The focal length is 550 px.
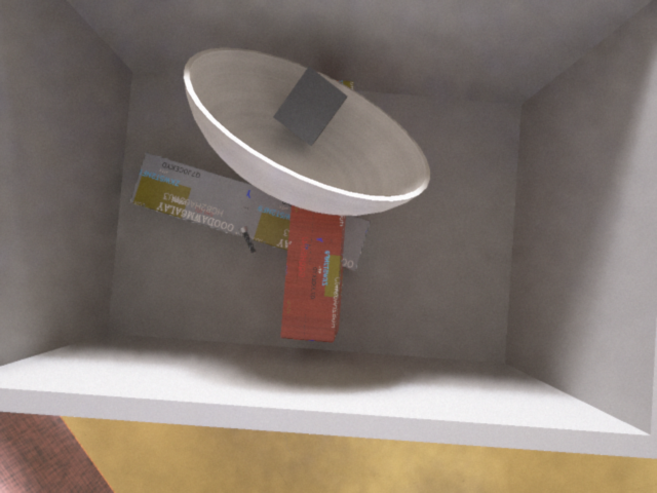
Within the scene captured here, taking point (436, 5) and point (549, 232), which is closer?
point (436, 5)

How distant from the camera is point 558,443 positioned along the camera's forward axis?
0.281 metres

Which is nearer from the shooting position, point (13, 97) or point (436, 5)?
point (13, 97)

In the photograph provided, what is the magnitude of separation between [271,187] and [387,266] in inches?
9.01

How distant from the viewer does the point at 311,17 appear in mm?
367

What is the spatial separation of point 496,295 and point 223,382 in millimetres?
279

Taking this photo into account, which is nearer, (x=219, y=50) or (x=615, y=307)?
(x=615, y=307)

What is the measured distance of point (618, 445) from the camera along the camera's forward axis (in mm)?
282

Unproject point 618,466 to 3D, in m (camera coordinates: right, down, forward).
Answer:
(0.263, 0.199, 0.501)

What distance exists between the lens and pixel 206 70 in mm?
351

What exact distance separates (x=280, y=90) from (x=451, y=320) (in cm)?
25.1

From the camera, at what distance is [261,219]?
462 mm

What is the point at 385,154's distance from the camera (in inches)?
15.53

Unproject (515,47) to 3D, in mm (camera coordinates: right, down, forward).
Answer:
(132, -139, 388)

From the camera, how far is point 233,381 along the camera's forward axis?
333 millimetres

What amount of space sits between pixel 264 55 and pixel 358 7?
0.256 feet

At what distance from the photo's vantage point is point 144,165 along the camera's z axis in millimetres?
462
